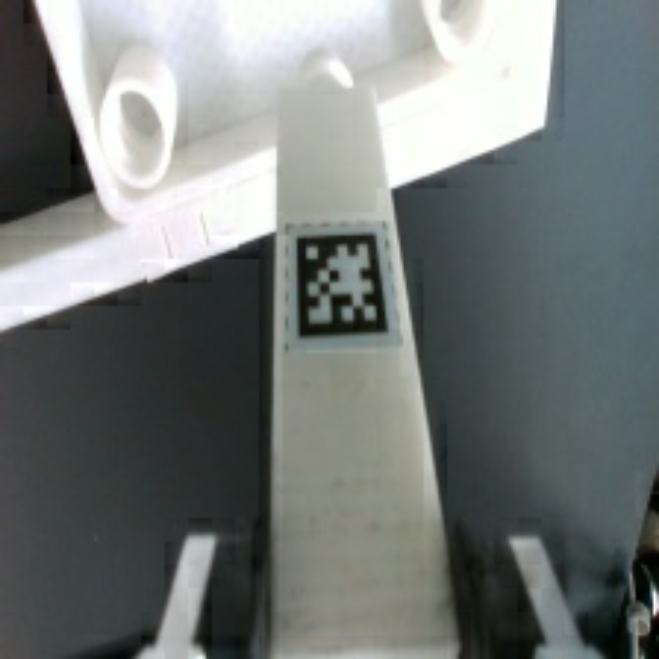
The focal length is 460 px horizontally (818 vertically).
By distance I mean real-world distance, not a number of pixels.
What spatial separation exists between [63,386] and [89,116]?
13.7cm

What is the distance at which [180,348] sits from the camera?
31.4 cm

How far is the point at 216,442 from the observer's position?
1.146 ft

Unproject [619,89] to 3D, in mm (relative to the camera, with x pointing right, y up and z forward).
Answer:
(176, 82, 288)

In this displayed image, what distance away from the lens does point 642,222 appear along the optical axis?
32.7 cm

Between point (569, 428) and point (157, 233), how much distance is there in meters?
0.337

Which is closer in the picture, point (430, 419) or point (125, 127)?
point (125, 127)

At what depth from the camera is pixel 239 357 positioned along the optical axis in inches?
12.73

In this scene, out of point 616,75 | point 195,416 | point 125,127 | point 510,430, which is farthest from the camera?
point 510,430

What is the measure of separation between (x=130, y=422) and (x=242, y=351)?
86 mm

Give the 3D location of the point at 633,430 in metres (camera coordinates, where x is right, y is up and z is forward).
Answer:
(0.262, -0.052, 0.407)

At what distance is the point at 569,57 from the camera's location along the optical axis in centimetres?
27.6

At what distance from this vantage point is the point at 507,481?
411 millimetres

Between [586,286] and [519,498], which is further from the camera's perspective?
[519,498]

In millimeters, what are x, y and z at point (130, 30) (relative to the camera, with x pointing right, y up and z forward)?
(-102, 83, 235)

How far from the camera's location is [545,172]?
0.303 metres

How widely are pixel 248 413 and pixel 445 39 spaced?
0.657 ft

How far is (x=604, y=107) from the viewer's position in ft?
0.955

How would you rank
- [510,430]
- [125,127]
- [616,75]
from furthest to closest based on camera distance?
1. [510,430]
2. [616,75]
3. [125,127]

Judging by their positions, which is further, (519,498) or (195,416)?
(519,498)

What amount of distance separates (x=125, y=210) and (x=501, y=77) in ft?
0.655

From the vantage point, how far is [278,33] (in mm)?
246

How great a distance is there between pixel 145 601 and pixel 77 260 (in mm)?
221
